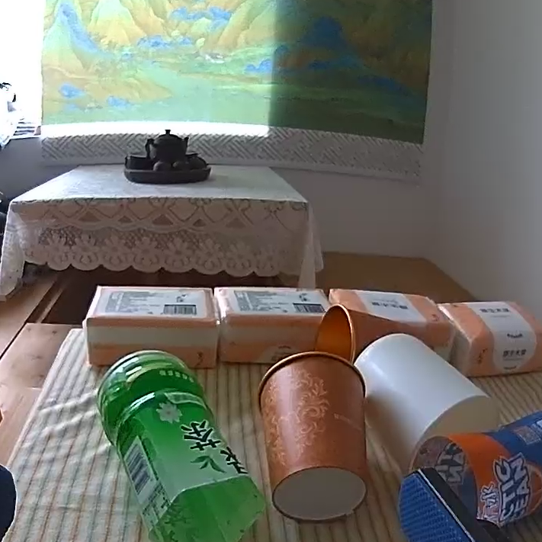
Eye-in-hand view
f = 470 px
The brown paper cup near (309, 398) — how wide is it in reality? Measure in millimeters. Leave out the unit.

57

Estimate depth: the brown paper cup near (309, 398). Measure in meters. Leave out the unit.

0.26

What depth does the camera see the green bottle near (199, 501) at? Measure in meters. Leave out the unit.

0.21

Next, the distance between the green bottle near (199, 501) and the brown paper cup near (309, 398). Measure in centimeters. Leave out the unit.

9

